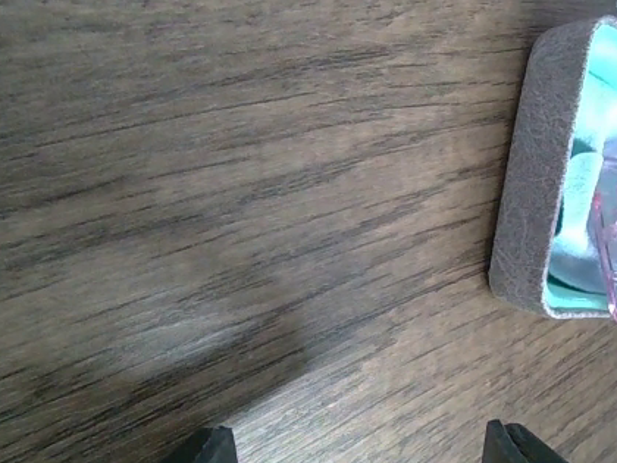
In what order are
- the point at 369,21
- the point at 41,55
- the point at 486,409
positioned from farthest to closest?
the point at 486,409 > the point at 369,21 > the point at 41,55

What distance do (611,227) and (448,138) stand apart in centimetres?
4.8

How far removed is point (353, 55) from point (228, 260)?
0.141ft

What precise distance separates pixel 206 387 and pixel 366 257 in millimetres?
38

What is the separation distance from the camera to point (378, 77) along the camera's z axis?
108 mm

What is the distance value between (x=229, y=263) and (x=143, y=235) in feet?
0.049

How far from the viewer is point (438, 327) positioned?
0.124 m

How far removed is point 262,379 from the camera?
101mm

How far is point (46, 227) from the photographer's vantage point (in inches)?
3.17

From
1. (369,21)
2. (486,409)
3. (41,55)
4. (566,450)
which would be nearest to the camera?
(41,55)

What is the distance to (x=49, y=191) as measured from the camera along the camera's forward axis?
8.0cm

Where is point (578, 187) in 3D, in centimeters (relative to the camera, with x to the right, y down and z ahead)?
(6.1, -1.0, 12.7)

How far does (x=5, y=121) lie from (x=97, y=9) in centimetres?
1.9

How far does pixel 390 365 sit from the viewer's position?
118 mm

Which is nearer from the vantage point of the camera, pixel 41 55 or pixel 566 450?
pixel 41 55

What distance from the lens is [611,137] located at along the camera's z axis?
134mm

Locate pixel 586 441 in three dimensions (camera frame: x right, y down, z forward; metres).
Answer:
(0.084, 0.064, 0.165)

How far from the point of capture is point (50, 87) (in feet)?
0.260

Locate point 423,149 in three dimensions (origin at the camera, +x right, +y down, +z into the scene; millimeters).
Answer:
(23, -17, 116)

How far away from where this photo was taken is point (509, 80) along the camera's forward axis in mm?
127

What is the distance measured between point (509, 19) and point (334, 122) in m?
0.053

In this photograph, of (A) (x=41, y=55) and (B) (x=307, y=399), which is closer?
(A) (x=41, y=55)
